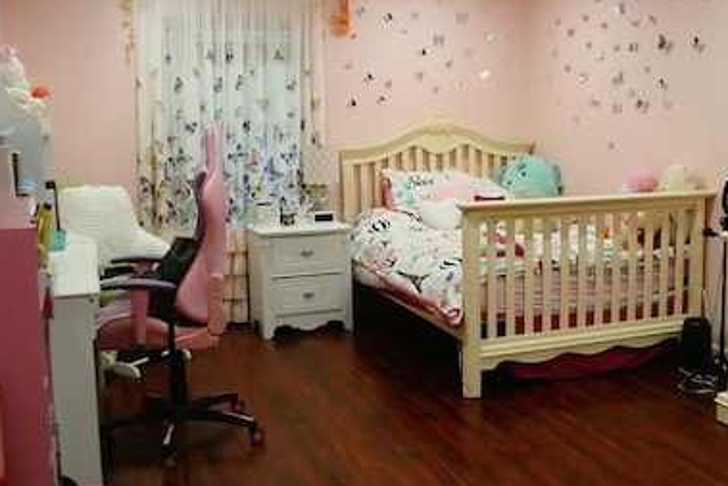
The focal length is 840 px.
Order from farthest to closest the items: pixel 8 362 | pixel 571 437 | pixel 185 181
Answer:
pixel 185 181 → pixel 571 437 → pixel 8 362

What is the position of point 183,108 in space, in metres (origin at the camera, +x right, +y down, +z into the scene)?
(-1.07, -0.80, 5.07)

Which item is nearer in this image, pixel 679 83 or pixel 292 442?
pixel 292 442

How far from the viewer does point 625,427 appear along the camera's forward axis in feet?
10.9

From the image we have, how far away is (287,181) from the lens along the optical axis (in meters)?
5.27

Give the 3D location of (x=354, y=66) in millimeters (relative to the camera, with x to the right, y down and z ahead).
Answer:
(-59, -1133, 5370)

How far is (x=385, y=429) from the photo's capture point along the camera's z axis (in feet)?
11.2

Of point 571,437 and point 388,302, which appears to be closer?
point 571,437

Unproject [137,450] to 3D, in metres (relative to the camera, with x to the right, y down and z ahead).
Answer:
(-0.85, 0.78, 3.29)

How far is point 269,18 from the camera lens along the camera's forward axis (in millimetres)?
5137

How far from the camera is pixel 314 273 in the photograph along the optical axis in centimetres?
493

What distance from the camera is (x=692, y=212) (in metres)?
4.08

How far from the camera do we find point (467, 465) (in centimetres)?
303

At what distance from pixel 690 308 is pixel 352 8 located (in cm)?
276

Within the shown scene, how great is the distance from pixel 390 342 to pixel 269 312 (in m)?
0.72

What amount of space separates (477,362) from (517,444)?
1.93 feet

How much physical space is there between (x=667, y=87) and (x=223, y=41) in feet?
8.47

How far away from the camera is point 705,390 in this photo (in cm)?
372

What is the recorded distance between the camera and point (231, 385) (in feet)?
13.3

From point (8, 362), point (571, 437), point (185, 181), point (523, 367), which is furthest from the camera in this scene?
point (185, 181)

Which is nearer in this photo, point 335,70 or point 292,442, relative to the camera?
point 292,442

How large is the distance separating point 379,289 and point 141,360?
131cm

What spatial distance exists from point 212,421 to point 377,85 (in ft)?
8.85
